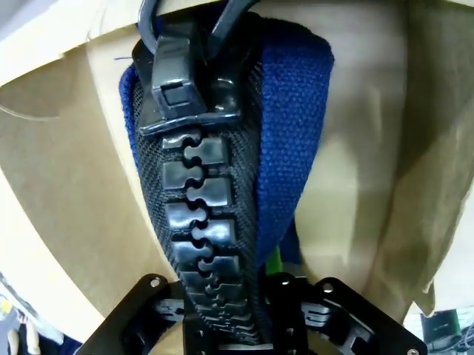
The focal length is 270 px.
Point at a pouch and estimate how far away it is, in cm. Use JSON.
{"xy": [223, 148], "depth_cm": 5.8}
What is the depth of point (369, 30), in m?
0.100
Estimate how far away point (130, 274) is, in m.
0.189
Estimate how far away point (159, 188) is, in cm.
6.2
